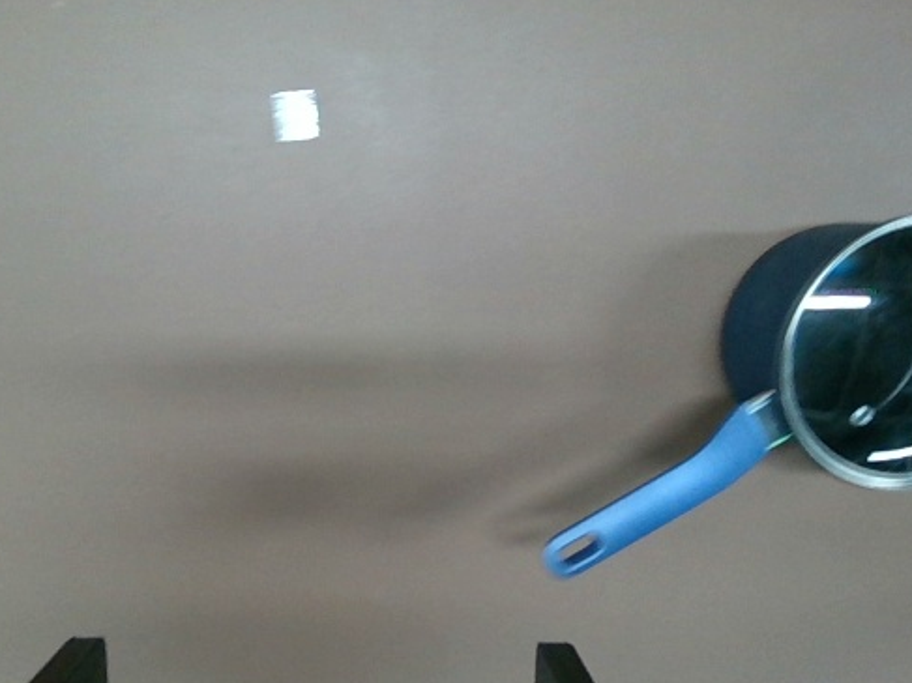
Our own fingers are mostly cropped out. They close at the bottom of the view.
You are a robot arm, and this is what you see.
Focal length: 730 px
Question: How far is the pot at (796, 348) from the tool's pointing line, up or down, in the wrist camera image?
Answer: 57 millimetres up.

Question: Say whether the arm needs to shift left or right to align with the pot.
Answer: Right.

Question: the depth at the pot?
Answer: 436 millimetres.

